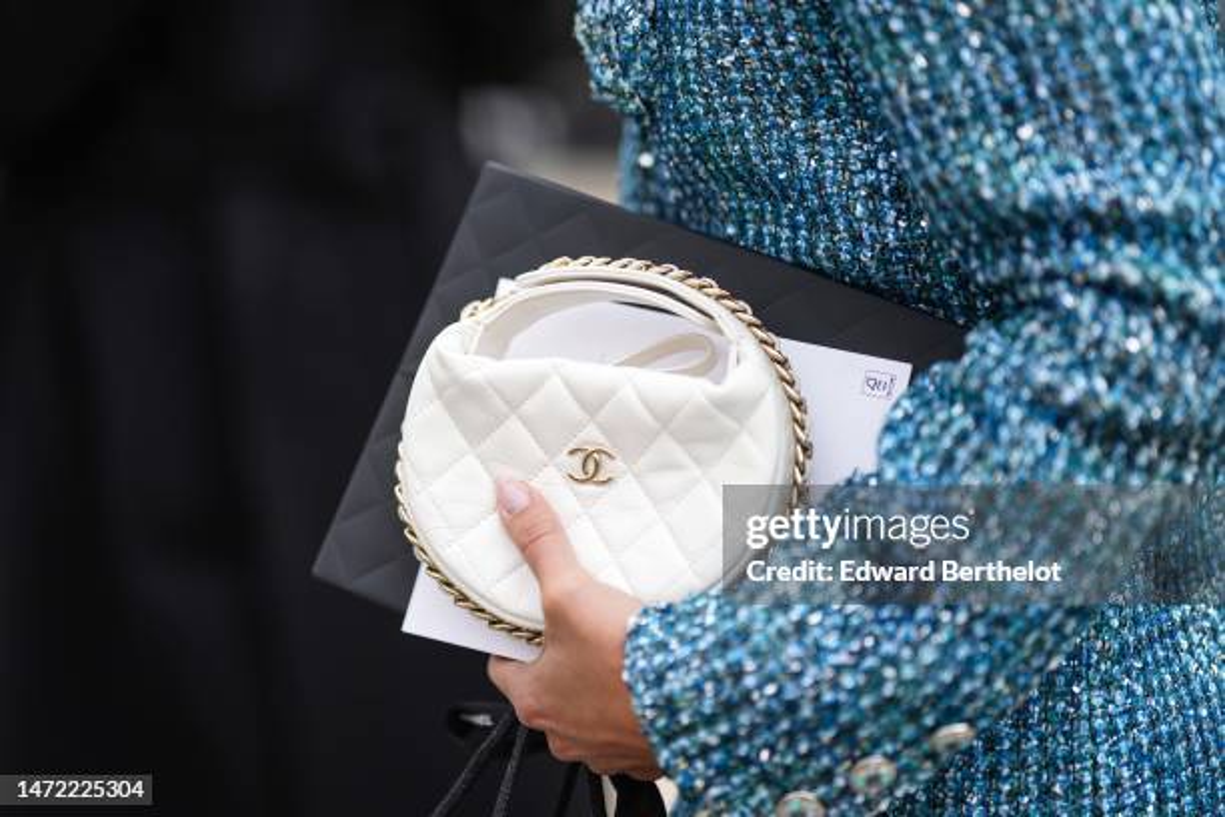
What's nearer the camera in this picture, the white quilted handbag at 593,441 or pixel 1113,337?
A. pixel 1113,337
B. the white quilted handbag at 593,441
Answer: A.
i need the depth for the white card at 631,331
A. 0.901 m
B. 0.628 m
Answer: A.
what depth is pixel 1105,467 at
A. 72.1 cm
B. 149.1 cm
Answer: A.
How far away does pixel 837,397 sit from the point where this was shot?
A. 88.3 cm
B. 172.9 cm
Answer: A.
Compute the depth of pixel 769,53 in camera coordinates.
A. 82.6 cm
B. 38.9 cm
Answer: A.
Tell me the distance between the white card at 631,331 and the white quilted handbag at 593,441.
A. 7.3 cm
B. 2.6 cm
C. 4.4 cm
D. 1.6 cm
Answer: A.
